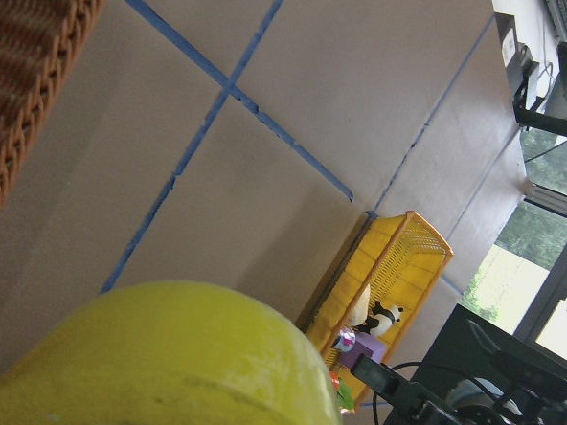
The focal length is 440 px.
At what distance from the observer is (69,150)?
365mm

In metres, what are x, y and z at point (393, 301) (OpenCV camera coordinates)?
(0.231, 0.187, 0.933)

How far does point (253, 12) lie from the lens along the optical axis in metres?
0.430

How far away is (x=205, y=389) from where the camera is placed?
0.131 meters

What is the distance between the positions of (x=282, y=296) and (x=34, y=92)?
1.570 feet

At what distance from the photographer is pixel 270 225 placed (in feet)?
1.917

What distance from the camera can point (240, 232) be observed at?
0.550m

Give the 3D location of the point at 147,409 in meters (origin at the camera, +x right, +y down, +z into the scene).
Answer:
(-0.040, 0.058, 0.129)

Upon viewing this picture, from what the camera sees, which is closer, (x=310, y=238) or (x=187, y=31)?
(x=187, y=31)

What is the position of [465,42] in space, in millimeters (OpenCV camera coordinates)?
(298, -278, 728)

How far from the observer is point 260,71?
0.465m

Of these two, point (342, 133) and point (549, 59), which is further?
point (549, 59)

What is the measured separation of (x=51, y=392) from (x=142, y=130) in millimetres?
304

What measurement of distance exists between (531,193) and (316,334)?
0.995 m

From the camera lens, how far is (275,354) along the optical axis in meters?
0.155

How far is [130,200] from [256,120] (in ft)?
0.526

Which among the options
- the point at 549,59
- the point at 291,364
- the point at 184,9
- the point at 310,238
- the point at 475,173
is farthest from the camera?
the point at 549,59

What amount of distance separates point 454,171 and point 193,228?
0.634m

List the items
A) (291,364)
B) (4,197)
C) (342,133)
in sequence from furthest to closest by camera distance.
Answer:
(342,133)
(4,197)
(291,364)

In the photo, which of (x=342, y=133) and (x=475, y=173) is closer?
(x=342, y=133)

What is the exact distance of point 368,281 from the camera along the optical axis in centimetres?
70.6

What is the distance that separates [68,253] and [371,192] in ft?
1.556

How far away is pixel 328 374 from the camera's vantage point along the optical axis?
0.600ft
